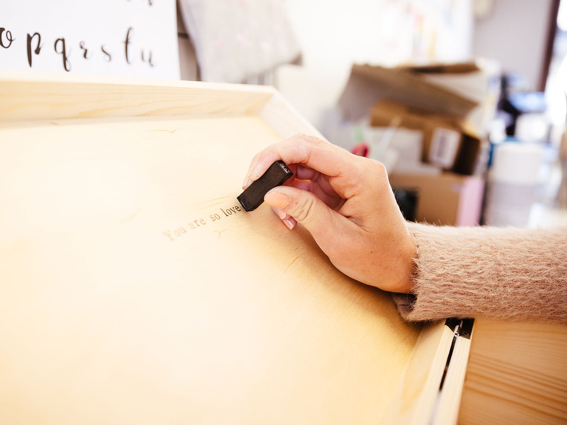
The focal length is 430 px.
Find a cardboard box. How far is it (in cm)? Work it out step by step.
Pixel: (428, 102)
Opposite edges: (350, 76), (484, 126)
Size in the image = √((484 - 350)² + (126 - 76)²) = 143 px
Real size ≈ 30.0 cm
Depth = focal length × real size / size in the image = 430 × 30.0 / 143 = 90.2 cm
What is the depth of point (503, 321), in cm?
34.7
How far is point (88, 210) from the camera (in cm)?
26.4
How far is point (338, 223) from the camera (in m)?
0.35
